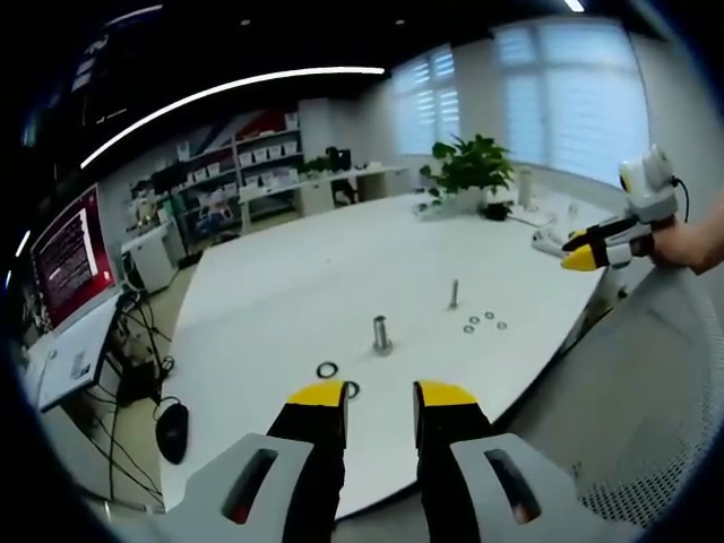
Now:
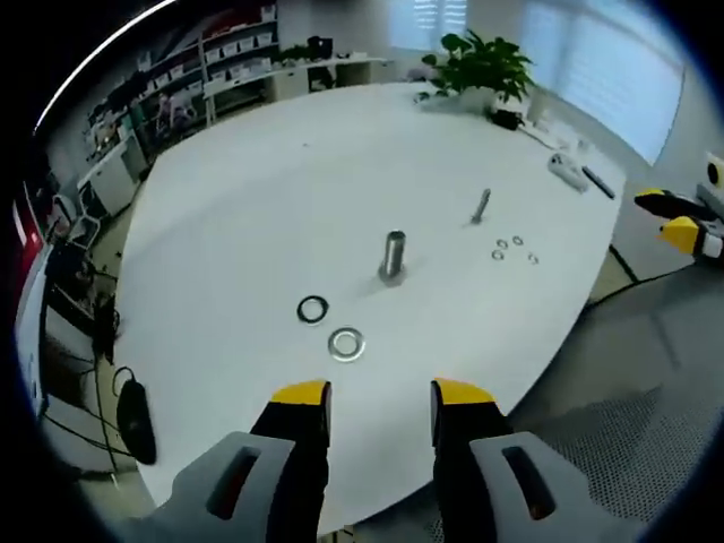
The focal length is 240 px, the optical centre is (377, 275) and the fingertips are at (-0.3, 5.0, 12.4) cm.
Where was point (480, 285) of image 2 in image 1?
[451, 351]
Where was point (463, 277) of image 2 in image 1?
[437, 347]
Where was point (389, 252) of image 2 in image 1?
[377, 331]
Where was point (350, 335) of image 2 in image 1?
[351, 386]
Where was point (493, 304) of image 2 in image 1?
[461, 364]
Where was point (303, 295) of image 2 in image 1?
[321, 362]
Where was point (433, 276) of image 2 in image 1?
[416, 348]
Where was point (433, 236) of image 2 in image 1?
[417, 321]
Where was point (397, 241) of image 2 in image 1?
[380, 322]
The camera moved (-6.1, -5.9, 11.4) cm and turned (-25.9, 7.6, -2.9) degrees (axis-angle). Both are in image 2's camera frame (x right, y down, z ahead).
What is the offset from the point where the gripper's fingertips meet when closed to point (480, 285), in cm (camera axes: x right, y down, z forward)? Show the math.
Same point in image 1: (451, 351)
Lens distortion: small
Corrected for the turn = (451, 351) rotated by (25.9, -7.6, 2.9) degrees = (414, 242)
Disparity in x = 414 − 480 = -66 px
Pixels from centre = 414 − 377 = 37 px
Depth = (focal length × move right − pixels from centre × move ahead) / disparity = (240 × (-6.1) − 37 × 11.4) / (-66) = (-1464 − 421.8) / (-66) = -1885.8 / (-66) = 28.6 cm
Right of the camera ≈ 13.1 cm
Down from the camera ≈ 1.2 cm
From the fingertips = (right, down, depth) − fingertips = (13.1, 1.2, 28.6) − (-0.3, 5.0, 12.4) = (13.4, -3.8, 16.2) cm
Would the fingertips close on that exact spot? no
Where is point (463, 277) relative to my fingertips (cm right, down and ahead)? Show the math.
Same point in image 1: (437, 347)
Lens distortion: small
Corrected for the turn = (437, 347) rotated by (25.9, -7.6, 2.9) degrees = (401, 238)
Disparity in x = 401 − 463 = -62 px
Pixels from centre = 401 − 377 = 24 px
Depth = (focal length × move right − pixels from centre × move ahead) / disparity = (240 × (-6.1) − 24 × 11.4) / (-62) = (-1464 − 273.6) / (-62) = -1737.6 / (-62) = 28.0 cm
Right of the camera ≈ 10.5 cm
Down from the camera ≈ 0.2 cm
From the fingertips = (right, down, depth) − fingertips = (10.5, 0.2, 28.0) − (-0.3, 5.0, 12.4) = (10.8, -4.8, 15.6) cm
Would the fingertips close on that exact spot? no
